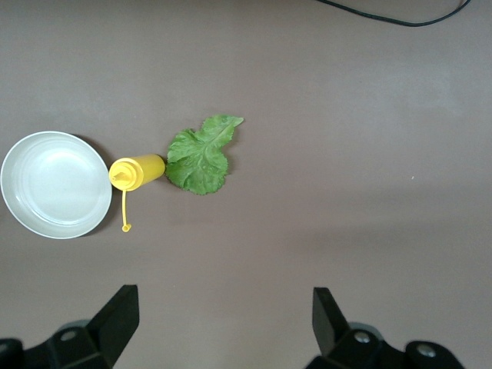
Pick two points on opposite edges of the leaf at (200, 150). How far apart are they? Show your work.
Actual span ≈ 14.0 cm
Edges: (189, 190), (211, 117)
Span in pixels = √((211 − 189)² + (190 − 117)²) = 76 px
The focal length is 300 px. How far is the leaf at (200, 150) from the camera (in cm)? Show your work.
Depth = focal length × actual span ÷ span in pixels = 300 × 14.0 ÷ 76 = 55.3 cm
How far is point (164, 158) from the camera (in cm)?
55.2
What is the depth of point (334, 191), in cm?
56.6
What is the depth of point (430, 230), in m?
0.582
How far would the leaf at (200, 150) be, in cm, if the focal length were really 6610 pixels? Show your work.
Depth = focal length × actual span ÷ span in pixels = 6610 × 14.0 ÷ 76 = 1217.6 cm
